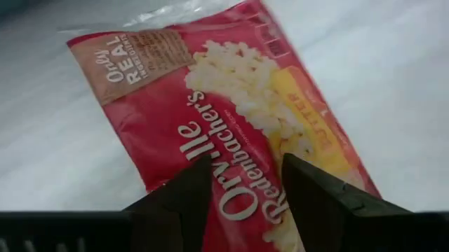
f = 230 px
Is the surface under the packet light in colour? Yes, the surface is a pale, whitish colour.
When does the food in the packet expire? Can't tell from the photo.
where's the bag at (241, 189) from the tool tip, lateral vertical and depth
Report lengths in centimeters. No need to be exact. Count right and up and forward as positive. (+0, +0, -1)
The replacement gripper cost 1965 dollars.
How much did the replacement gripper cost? The replacement gripper cost 1965 dollars.
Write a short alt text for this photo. A red Orville Redenbacher's popcorn packet lies on a pale surface in front of dark gripper fingers.
